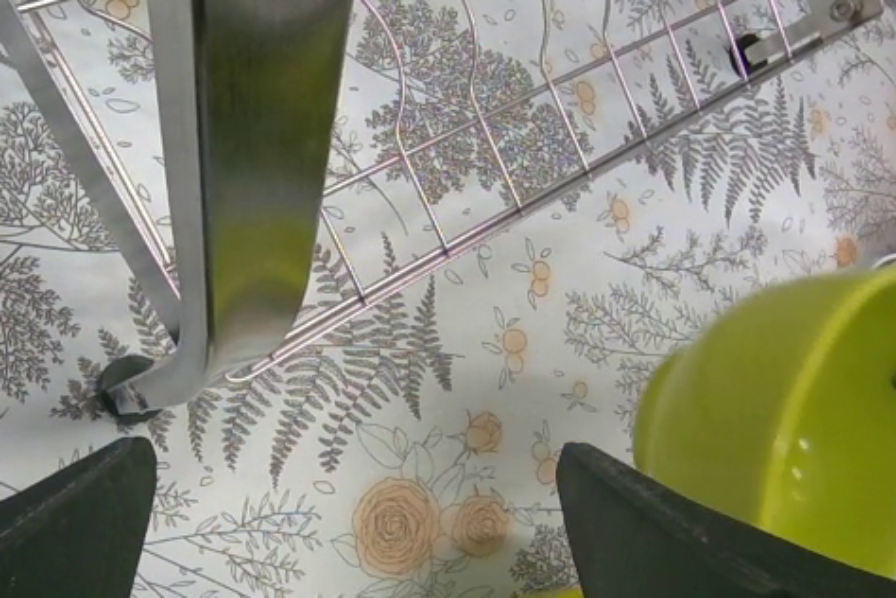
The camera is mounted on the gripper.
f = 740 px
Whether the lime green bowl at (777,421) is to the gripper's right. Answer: yes
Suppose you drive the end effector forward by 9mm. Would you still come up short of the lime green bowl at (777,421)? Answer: yes
